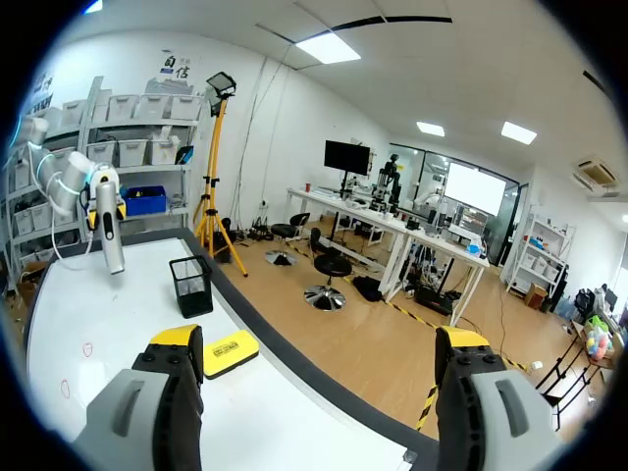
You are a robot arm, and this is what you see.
camera distance difference pixel <379, 124> vs pixel <459, 230>:
2.9 m
distance from pixel <379, 124> to pixel <497, 256>:
4.7 m
distance pixel <439, 291> to pixel <459, 230>:
0.8 m
distance from pixel <266, 205> to pixel <215, 287>:
2.7 m
pixel <215, 287> distance from lens:
0.5 m
distance camera to pixel <266, 205>:
3.0 m
